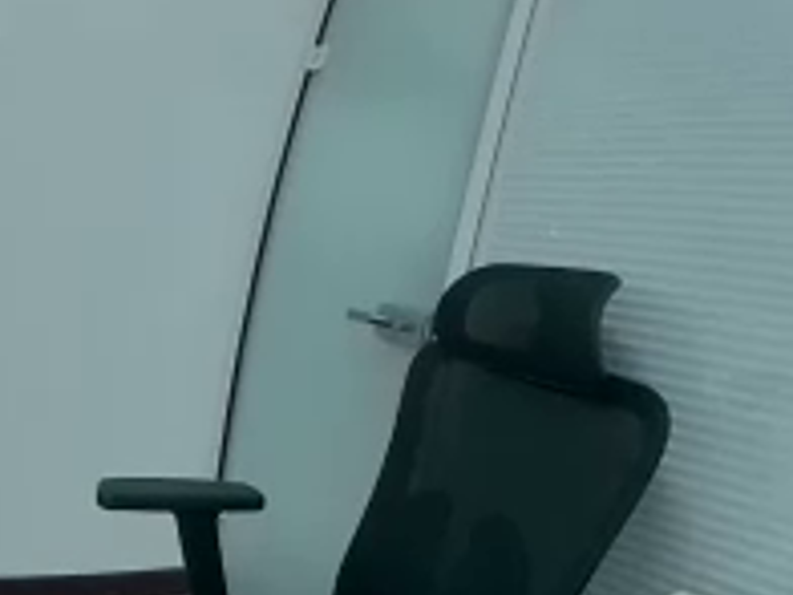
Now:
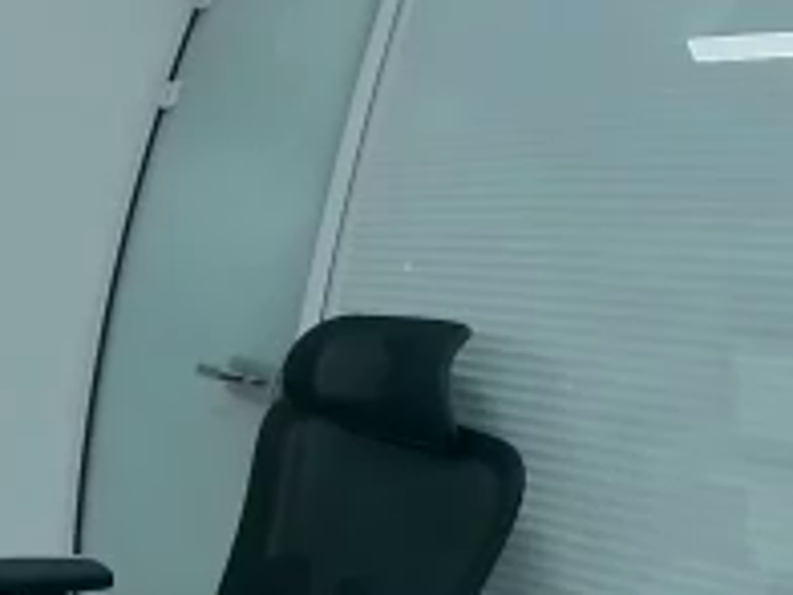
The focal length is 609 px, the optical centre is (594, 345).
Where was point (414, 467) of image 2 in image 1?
[559, 411]
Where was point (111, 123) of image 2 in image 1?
[257, 85]
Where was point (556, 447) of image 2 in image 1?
[699, 399]
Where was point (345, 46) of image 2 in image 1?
[490, 9]
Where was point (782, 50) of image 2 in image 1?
out of view
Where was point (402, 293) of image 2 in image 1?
[549, 247]
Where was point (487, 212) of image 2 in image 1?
[634, 169]
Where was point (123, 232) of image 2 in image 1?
[272, 188]
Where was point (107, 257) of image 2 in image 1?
[257, 211]
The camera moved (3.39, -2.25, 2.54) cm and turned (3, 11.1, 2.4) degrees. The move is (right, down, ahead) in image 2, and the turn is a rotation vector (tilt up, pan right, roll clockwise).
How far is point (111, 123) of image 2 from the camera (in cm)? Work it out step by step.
In image 1: (257, 85)
Lens distortion: too large to triangulate
Depth by eye ≈ 139.5 cm
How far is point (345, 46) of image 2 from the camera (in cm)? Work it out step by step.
In image 1: (490, 9)
Lens distortion: too large to triangulate
Depth by eye ≈ 117.3 cm
